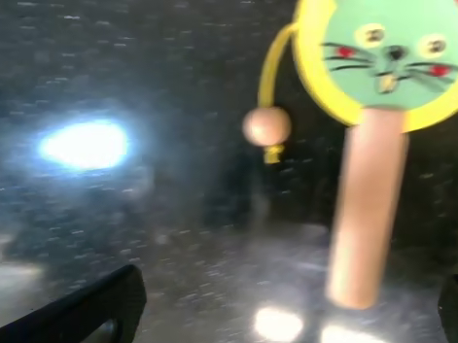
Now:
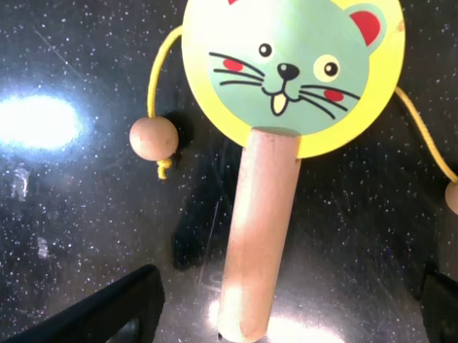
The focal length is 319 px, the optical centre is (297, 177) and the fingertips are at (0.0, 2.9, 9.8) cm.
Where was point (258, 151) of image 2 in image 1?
[368, 125]
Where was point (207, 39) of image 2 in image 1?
[320, 31]
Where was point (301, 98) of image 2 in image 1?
[409, 76]
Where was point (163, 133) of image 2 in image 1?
[279, 120]
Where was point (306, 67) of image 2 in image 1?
[413, 47]
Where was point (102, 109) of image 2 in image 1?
[215, 106]
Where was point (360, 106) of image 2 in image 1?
out of view
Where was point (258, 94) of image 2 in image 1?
[368, 76]
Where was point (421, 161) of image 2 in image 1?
out of view
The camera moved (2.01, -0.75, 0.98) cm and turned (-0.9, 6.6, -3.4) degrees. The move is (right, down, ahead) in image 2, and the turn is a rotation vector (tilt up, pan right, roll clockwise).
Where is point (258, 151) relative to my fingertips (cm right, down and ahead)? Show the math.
In image 1: (368, 125)
Lens distortion: small
Corrected for the turn = (368, 125) rotated by (0.9, -6.6, 3.4) degrees = (333, 124)
Shift in x = 333 − 258 = 75 px
Pixels from centre = 333 − 297 = 36 px
Depth = (focal length × move right − pixels from centre × move ahead) ÷ shift = (319 × 2.01 − 36 × 0.98) ÷ 75 = (641.19 − 35.28) ÷ 75 = 605.91 ÷ 75 = 8.1 cm
Right of the camera = (x − centre x) × depth ÷ focal length = (258 − 297) × 8.1 ÷ 319 = -1.0 cm
Down from the camera = (y − centre y) × depth ÷ focal length = (151 − 177) × 8.1 ÷ 319 = -0.7 cm
From the fingertips = (right, down, depth) − fingertips = (-1.0, -0.7, 8.1) − (0.0, 2.9, 9.8) = (-1.0, -3.6, -1.7) cm
Would the fingertips close on that exact spot? no
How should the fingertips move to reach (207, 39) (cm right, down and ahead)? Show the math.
In image 1: (320, 31)
Lens distortion: small
Corrected for the turn = (320, 31) rotated by (0.9, -6.6, 3.4) degrees = (292, 26)
Shift in x = 292 − 207 = 85 px
Pixels from centre = 292 − 297 = -5 px
Depth = (focal length × move right − pixels from centre × move ahead) ÷ shift = (319 × 2.01 − (-5) × 0.98) ÷ 85 = (641.19 − (-4.9)) ÷ 85 = 646.09 ÷ 85 = 7.6 cm
Right of the camera = (x − centre x) × depth ÷ focal length = (207 − 297) × 7.6 ÷ 319 = -2.1 cm
Down from the camera = (y − centre y) × depth ÷ focal length = (39 − 177) × 7.6 ÷ 319 = -3.3 cm
From the fingertips = (right, down, depth) − fingertips = (-2.1, -3.3, 7.6) − (0.0, 2.9, 9.8) = (-2.1, -6.2, -2.2) cm
Would the fingertips close on that exact spot? no
